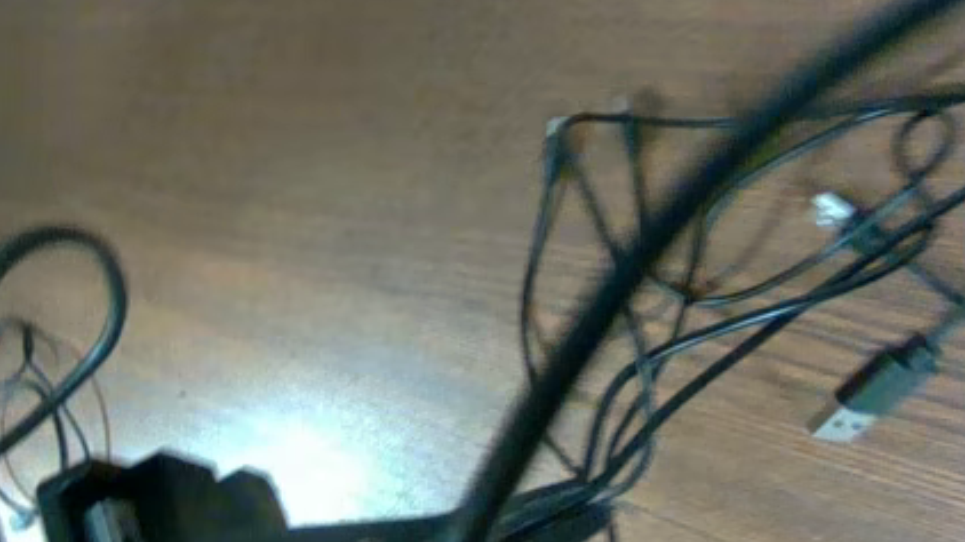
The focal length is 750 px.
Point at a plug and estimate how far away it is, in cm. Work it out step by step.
Position in the image: (899, 369)
Endpoints: (817, 437), (929, 344)
Span in the image = √((929 − 817)² + (437 − 344)²) = 146 px
Real span ≈ 5.1 cm
Distance from the camera = focal length × real span ÷ span in the image = 750 × 5.1 ÷ 146 = 26.2 cm
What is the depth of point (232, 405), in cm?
47.9
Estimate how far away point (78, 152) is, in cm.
58.6
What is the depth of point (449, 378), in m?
0.380
